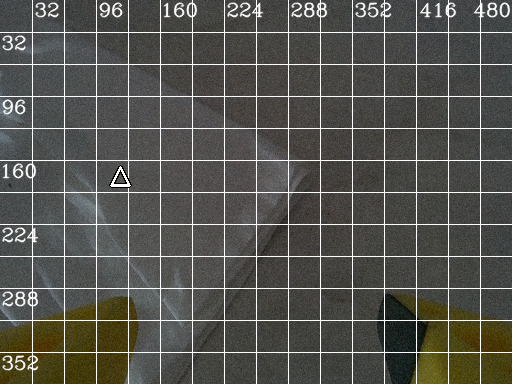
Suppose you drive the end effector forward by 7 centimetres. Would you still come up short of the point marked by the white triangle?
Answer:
yep
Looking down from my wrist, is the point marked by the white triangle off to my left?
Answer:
yep
